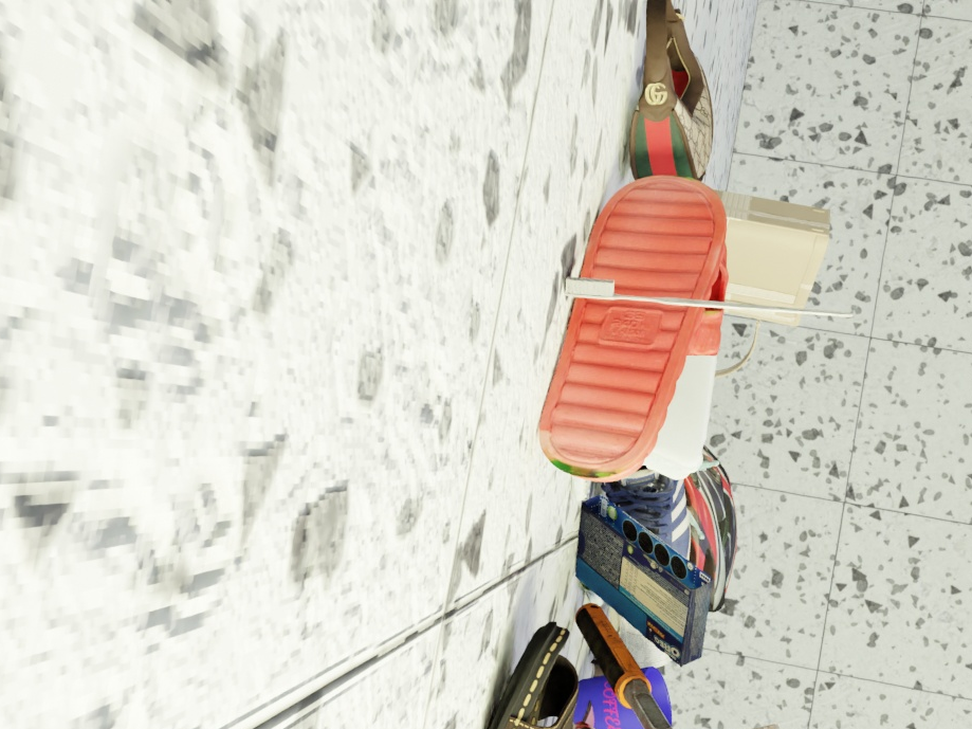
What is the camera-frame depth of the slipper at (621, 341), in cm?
65.4
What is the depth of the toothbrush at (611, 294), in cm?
60.9
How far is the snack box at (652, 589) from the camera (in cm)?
83.2
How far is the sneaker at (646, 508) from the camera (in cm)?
95.8
